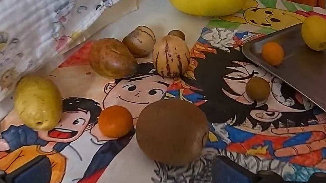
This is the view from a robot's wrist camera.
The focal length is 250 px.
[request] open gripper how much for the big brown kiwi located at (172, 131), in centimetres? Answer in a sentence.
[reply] For the big brown kiwi located at (172, 131), the width is 5.9 centimetres.
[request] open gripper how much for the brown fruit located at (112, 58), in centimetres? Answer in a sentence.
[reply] For the brown fruit located at (112, 58), the width is 6.6 centimetres.
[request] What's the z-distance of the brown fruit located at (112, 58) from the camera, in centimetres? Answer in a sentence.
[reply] The camera sees the brown fruit located at (112, 58) at a depth of 30.9 centimetres.
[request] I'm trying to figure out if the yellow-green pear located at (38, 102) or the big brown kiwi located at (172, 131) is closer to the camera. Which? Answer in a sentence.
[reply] Measured from the camera, the closer of the yellow-green pear located at (38, 102) and the big brown kiwi located at (172, 131) is the big brown kiwi.
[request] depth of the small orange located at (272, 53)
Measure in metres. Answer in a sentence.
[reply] The camera is separated from the small orange located at (272, 53) by 0.300 metres.
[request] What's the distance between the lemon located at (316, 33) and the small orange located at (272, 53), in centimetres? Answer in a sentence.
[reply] The small orange located at (272, 53) lies at a distance from the lemon located at (316, 33) of about 9.6 centimetres.
